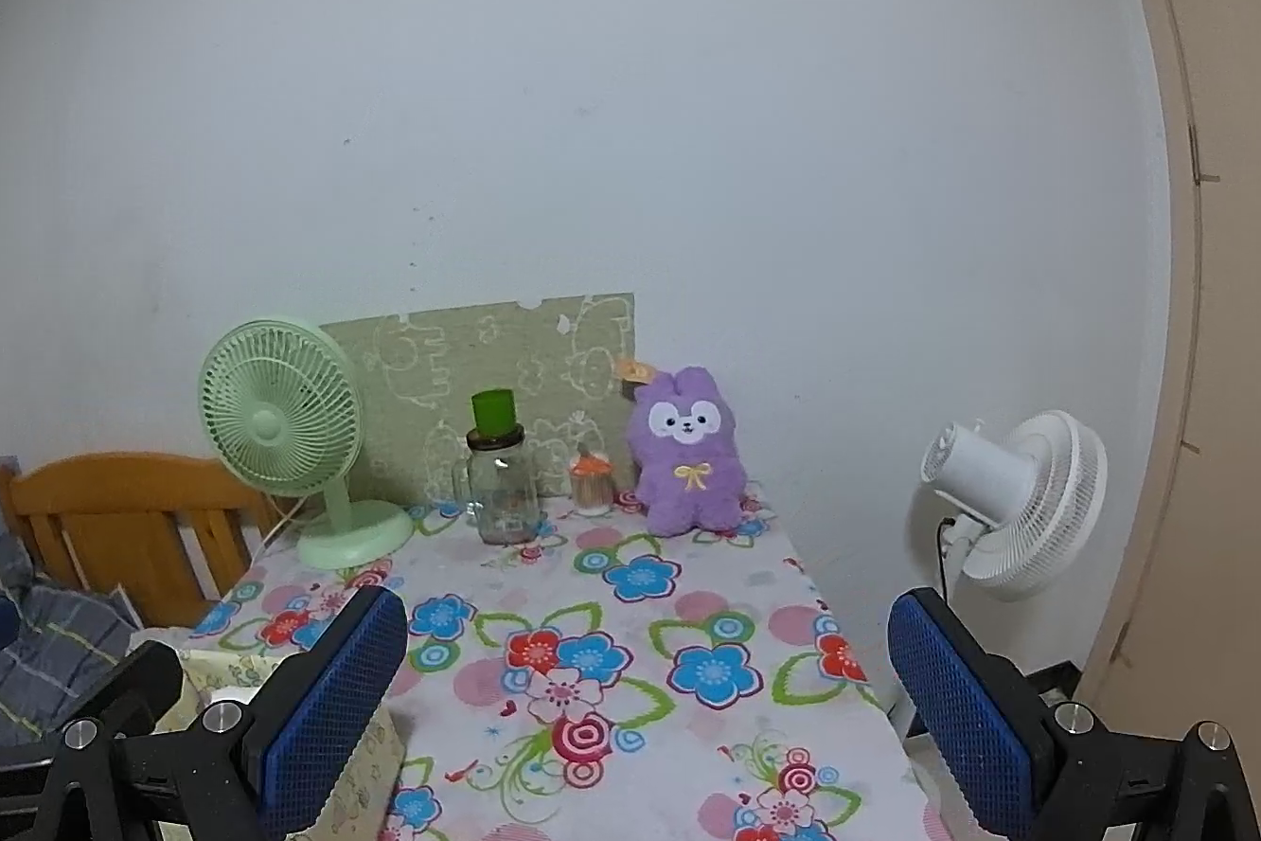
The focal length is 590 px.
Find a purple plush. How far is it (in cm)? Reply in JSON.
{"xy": [679, 423], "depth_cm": 73.5}
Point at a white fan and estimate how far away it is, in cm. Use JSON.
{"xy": [1031, 492], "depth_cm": 67.7}
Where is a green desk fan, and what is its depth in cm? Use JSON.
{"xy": [279, 406], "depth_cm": 54.9}
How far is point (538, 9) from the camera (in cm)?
63.7
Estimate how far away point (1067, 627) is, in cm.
105.6
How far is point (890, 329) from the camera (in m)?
0.816
